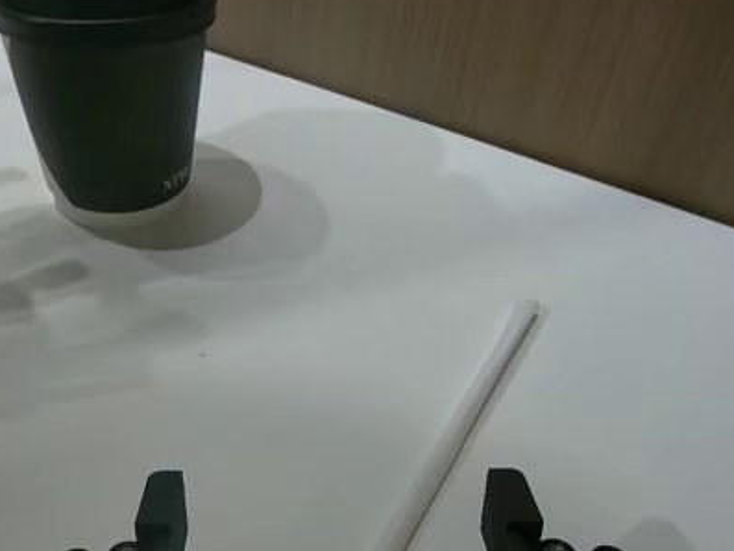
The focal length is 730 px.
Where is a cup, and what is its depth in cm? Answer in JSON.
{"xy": [98, 4], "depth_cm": 25.0}
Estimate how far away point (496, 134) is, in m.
0.408
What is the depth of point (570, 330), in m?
0.303
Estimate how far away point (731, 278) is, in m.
0.336
